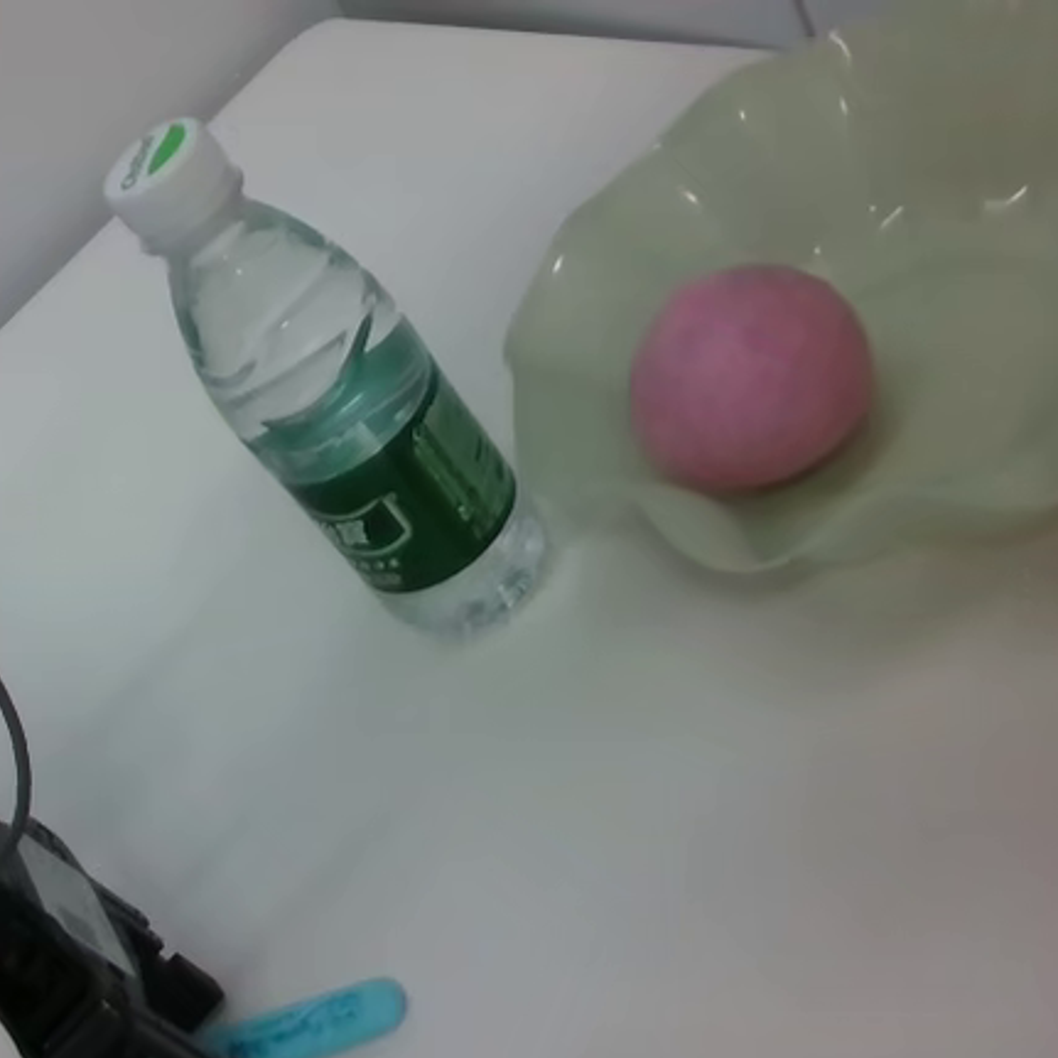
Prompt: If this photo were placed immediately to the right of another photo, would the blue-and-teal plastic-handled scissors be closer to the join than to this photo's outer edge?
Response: Yes.

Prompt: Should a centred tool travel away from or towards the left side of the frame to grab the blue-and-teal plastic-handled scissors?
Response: Towards.

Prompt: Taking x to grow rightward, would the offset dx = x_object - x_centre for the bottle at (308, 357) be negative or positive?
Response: Negative.

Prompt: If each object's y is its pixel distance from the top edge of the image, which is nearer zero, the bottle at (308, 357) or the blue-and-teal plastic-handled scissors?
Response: The bottle.

